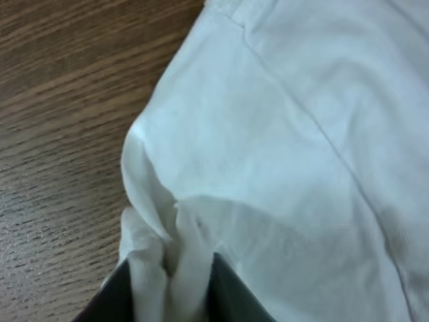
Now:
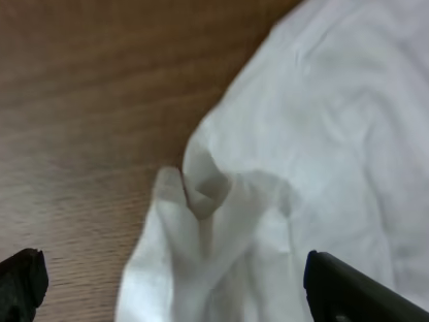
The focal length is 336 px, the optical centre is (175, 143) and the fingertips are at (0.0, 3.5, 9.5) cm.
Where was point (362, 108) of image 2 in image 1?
[340, 91]
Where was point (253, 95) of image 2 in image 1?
[191, 89]
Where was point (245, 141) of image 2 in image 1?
[186, 153]
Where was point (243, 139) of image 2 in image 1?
[185, 151]
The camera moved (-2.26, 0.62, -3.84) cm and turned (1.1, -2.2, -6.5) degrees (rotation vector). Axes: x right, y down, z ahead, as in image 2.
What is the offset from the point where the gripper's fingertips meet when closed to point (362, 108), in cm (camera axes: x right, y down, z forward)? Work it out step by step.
In image 1: (340, 91)
Lens distortion: small
With the camera's turn undone = (340, 91) rotated by (-1.1, 2.2, 6.5) degrees = (360, 117)
Parallax in y = 117 − 108 = 9 px, too small to triangulate
Estimated depth ≈ 13.4 cm
Right of the camera = (x − centre x) × depth / focal length = (362 − 175) × 13.4 / 336 = 7.5 cm
Down from the camera = (y − centre y) × depth / focal length = (108 − 143) × 13.4 / 336 = -1.4 cm
Offset = (right, down, depth) − fingertips = (7.5, -1.4, 13.4) − (0.0, 3.5, 9.5) = (7.5, -4.9, 3.9) cm
Between the fingers? no
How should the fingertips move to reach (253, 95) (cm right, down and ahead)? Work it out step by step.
In image 1: (191, 89)
Lens distortion: small
With the camera's turn undone = (191, 89) rotated by (-1.1, 2.2, 6.5) degrees = (210, 98)
Parallax in x = 210 − 253 = -43 px
Pixels from centre = 210 − 175 = 35 px
Depth = (focal length × move right − pixels from centre × move ahead) / parallax = (336 × (-2.26) − 35 × (-3.84)) / (-43) = (-759.36 − (-134.4)) / (-43) = -624.96 / (-43) = 14.5 cm
Right of the camera = (x − centre x) × depth / focal length = (253 − 175) × 14.5 / 336 = 3.4 cm
Down from the camera = (y − centre y) × depth / focal length = (95 − 143) × 14.5 / 336 = -2.1 cm
Offset = (right, down, depth) − fingertips = (3.4, -2.1, 14.5) − (0.0, 3.5, 9.5) = (3.4, -5.6, 5.0) cm
Between the fingers? no
